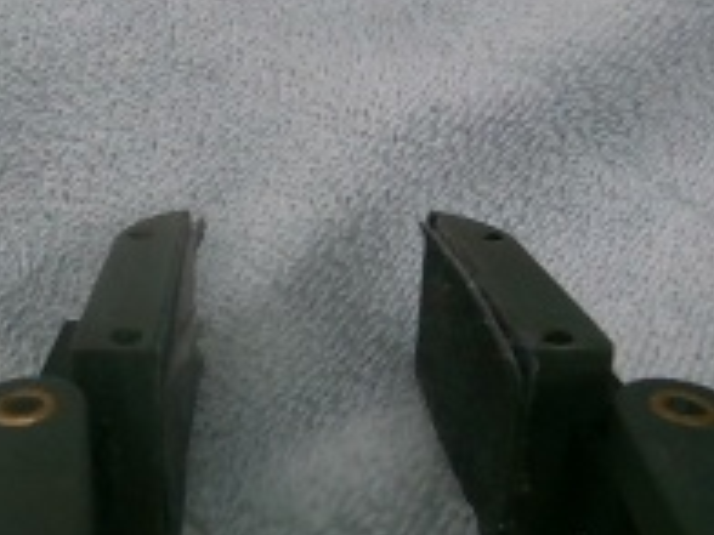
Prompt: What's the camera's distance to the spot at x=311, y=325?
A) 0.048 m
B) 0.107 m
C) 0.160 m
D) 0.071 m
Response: B) 0.107 m

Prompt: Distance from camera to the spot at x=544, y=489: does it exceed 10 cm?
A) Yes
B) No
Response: B) No

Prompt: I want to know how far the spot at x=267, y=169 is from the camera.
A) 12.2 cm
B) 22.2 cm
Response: A) 12.2 cm

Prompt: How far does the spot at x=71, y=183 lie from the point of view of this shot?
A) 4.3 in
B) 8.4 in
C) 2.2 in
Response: A) 4.3 in

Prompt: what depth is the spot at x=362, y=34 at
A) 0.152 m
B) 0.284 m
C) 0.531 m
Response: A) 0.152 m

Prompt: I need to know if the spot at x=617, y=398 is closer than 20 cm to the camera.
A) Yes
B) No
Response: A) Yes

